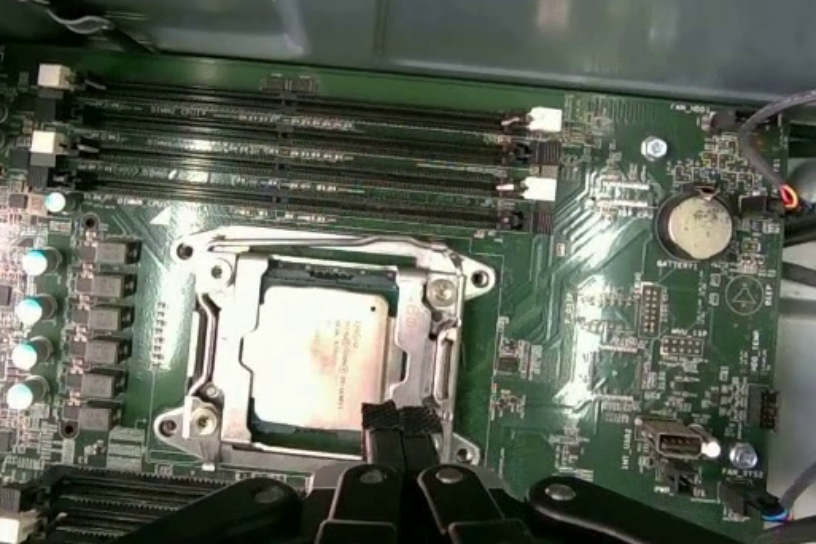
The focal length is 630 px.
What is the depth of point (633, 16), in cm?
13.9
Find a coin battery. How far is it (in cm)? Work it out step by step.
Pixel: (689, 225)
Edge pixels: (668, 198), (722, 252)
Apparent size = √((722 - 668)² + (252 - 198)²) = 76 px
Physical size ≈ 2.3 cm
Distance = focal length · physical size / apparent size = 630 · 2.3 / 76 = 19.1 cm
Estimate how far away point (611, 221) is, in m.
0.200
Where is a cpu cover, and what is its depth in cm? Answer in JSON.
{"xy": [220, 349], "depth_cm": 19.3}
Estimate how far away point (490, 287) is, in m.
0.198
